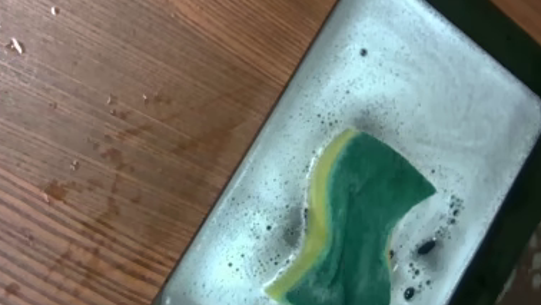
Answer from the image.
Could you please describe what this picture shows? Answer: A green and yellow sponge sits in a dark-rimmed tray covered with soapy foam, on a brown wooden surface with a few wet spots.
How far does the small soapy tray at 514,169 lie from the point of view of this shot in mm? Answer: about 319 millimeters
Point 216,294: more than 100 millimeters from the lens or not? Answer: yes
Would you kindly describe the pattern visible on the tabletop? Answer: It has a streaky wood grain running in lines.
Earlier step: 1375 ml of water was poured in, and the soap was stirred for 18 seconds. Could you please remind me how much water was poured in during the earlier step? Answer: 1375 ml of water was poured in.
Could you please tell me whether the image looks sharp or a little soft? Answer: The image looks a little soft, without much fine detail.
